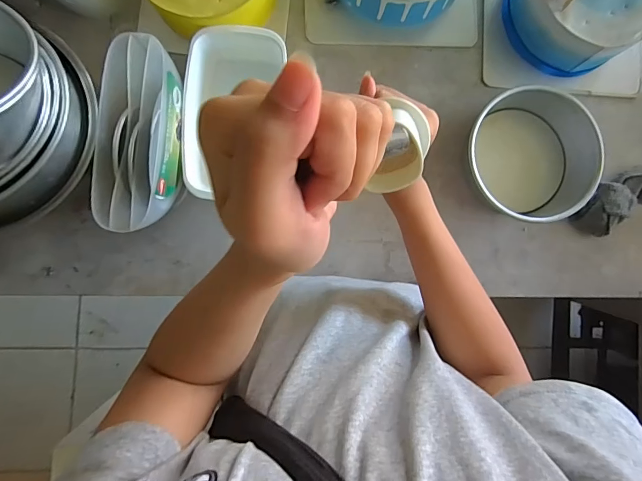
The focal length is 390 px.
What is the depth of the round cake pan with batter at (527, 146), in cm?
57.0
